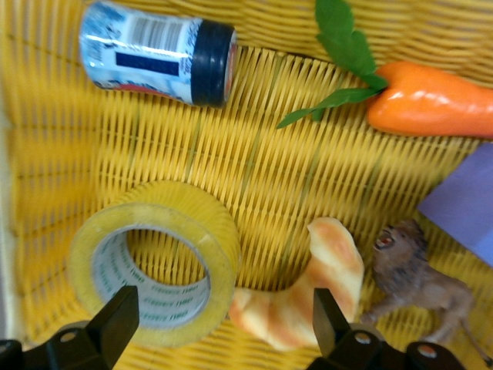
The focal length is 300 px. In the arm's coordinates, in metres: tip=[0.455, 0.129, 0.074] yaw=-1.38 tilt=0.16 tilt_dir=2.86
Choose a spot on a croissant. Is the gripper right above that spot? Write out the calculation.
Croissant: pixel (276, 316)
Where the gripper would land: (234, 265)
Gap right in the image ≈ 0.028 m
Gap up in the image ≈ -0.052 m
Image right, in the arm's axes = (cos(yaw), sin(yaw)) = (cos(-1.38), sin(-1.38)) = (0.190, -0.982)
Image up, in the arm's axes = (-sin(yaw), cos(yaw)) = (0.982, 0.190)
Move = gap right * image right + gap up * image up = 0.028 * (0.190, -0.982) + (-0.052) * (0.982, 0.190) = (-0.046, -0.037) m
Goal = tip + move = (0.455, 0.129) + (-0.046, -0.037) = (0.409, 0.092) m
Length of the move = sqrt((-0.046)^2 + (-0.037)^2) = 0.059 m
Lined up (within 0.02 m)? 0.059 >= 0.02, so no
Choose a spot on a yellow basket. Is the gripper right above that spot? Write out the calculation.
Yellow basket: pixel (85, 142)
Where the gripper would land: (234, 265)
Gap right in the image ≈ -0.113 m
Gap up in the image ≈ 0.075 m
Image right, in the arm's axes = (cos(yaw), sin(yaw)) = (cos(-1.38), sin(-1.38)) = (0.190, -0.982)
Image up, in the arm's axes = (-sin(yaw), cos(yaw)) = (0.982, 0.190)
Move = gap right * image right + gap up * image up = -0.113 * (0.190, -0.982) + 0.075 * (0.982, 0.190) = (0.052, 0.125) m
Goal = tip + move = (0.455, 0.129) + (0.052, 0.125) = (0.507, 0.254) m
Length of the move = sqrt(0.052^2 + 0.125^2) = 0.135 m
Lined up (within 0.02 m)? 0.135 >= 0.02, so no
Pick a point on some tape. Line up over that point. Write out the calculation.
Tape: pixel (179, 314)
Where the gripper would land: (234, 265)
Gap right in the image ≈ -0.043 m
Gap up in the image ≈ -0.047 m
Image right, in the arm's axes = (cos(yaw), sin(yaw)) = (cos(-1.38), sin(-1.38)) = (0.190, -0.982)
Image up, in the arm's axes = (-sin(yaw), cos(yaw)) = (0.982, 0.190)
Move = gap right * image right + gap up * image up = -0.043 * (0.190, -0.982) + (-0.047) * (0.982, 0.190) = (-0.054, 0.033) m
Goal = tip + move = (0.455, 0.129) + (-0.054, 0.033) = (0.401, 0.162) m
Length of the move = sqrt((-0.054)^2 + 0.033^2) = 0.063 m
Lined up before the move (within 0.02 m)? 0.063 >= 0.02, so no
